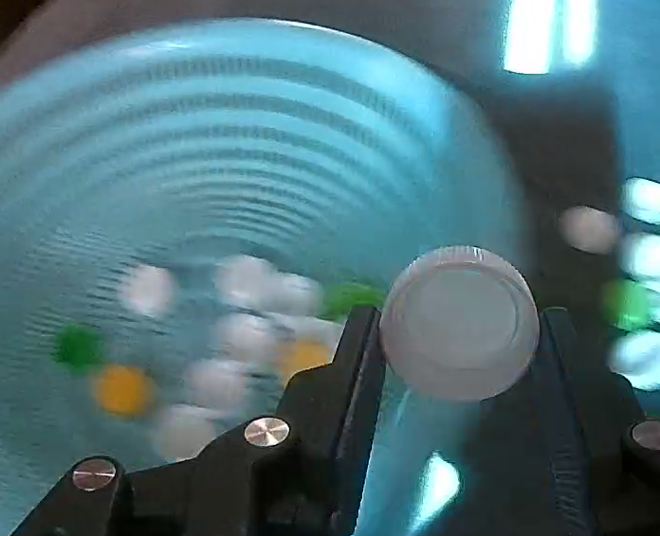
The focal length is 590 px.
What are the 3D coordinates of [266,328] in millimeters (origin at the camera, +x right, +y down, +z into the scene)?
(-35, 33, 315)

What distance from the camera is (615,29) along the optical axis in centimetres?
49.3

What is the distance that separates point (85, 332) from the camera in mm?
331

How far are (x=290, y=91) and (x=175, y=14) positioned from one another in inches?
12.94

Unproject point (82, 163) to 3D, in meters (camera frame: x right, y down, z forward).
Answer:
(-0.170, -0.063, 0.367)

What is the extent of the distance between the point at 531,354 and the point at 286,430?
5.1 centimetres

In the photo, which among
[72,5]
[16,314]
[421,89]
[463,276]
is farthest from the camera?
[72,5]

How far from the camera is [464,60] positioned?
0.483 metres

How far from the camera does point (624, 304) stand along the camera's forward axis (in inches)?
11.76

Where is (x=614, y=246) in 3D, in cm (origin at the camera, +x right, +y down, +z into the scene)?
(17.8, -1.0, 33.5)

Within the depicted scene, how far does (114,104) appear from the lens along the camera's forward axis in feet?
1.187

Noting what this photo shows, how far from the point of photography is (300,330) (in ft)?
1.012

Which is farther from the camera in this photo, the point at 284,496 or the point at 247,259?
the point at 247,259

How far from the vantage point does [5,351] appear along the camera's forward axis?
1.024 feet

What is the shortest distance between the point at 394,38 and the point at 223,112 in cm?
22.6

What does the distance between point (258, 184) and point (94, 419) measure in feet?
0.595

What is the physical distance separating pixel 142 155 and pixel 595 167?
1.050 ft

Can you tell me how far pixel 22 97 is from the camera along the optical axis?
1.093 feet

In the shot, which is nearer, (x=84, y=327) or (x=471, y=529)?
(x=471, y=529)

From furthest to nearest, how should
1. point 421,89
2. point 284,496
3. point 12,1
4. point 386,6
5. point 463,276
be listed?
point 12,1
point 386,6
point 421,89
point 463,276
point 284,496

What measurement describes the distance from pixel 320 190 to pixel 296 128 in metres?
0.042

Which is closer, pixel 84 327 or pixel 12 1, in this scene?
pixel 84 327

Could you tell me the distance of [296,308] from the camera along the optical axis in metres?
0.322
